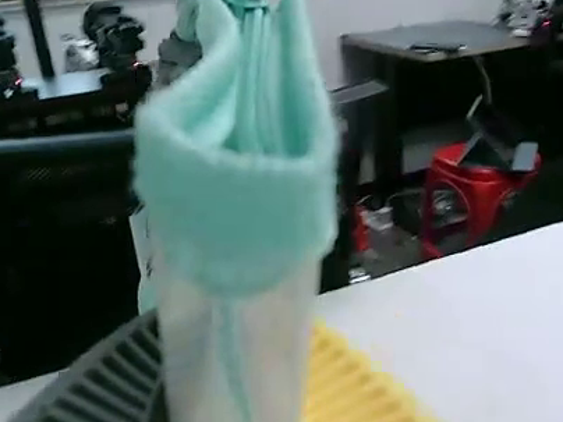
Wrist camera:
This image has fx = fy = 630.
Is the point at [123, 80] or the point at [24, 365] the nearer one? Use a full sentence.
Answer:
Depth-wise, of the point at [123, 80] and the point at [24, 365], the nearer is the point at [24, 365].
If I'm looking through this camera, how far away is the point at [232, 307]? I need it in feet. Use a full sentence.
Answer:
The camera is separated from the point at [232, 307] by 0.3 feet.
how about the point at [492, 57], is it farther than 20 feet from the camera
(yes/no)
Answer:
no
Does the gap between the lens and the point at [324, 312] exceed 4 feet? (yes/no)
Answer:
no
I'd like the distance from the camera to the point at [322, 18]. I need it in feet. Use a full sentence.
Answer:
From where the picture was taken, the point at [322, 18] is about 7.5 feet away.
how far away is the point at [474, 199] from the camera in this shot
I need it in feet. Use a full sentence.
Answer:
In camera coordinates, the point at [474, 199] has a depth of 5.7 feet.
